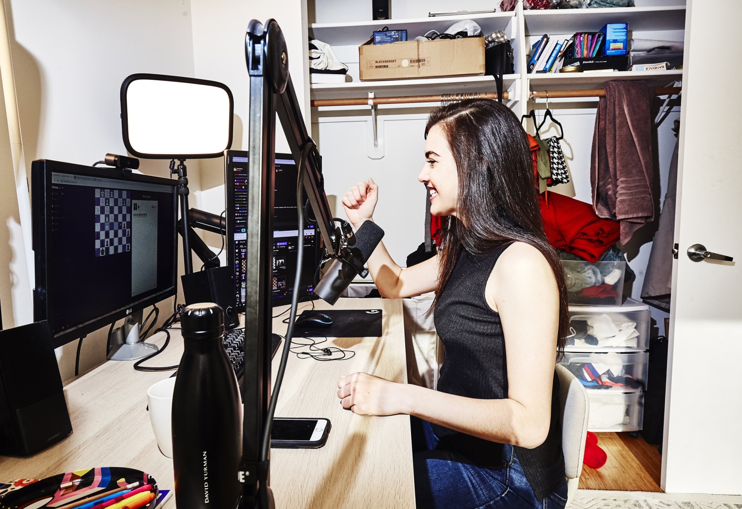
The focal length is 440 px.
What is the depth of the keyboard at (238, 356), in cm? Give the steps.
Edge pixels: (223, 339), (281, 339)
Actual size across the view ≈ 13.8 cm
Size in the image = 281 − 223 = 58 px
Depth = focal length × actual size ÷ size in the image = 440 × 13.8 ÷ 58 = 104.7 cm
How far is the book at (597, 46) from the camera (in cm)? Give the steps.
Edge pixels: (600, 32), (592, 57)
Actual size across the view ≈ 12.9 cm
Size in the image = √((600 − 592)² + (57 − 32)²) = 26 px
Depth = focal length × actual size ÷ size in the image = 440 × 12.9 ÷ 26 = 218.3 cm
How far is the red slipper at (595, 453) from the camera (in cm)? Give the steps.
Edge pixels: (594, 433), (590, 467)
Actual size across the view ≈ 14.9 cm
Size in the image = √((594 − 590)² + (467 − 433)²) = 34 px
Depth = focal length × actual size ÷ size in the image = 440 × 14.9 ÷ 34 = 192.8 cm
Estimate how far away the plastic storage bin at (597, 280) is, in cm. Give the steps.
Edge pixels: (565, 282), (624, 282)
Actual size across the view ≈ 28.4 cm
Size in the image = 624 − 565 = 59 px
Depth = focal length × actual size ÷ size in the image = 440 × 28.4 ÷ 59 = 211.8 cm
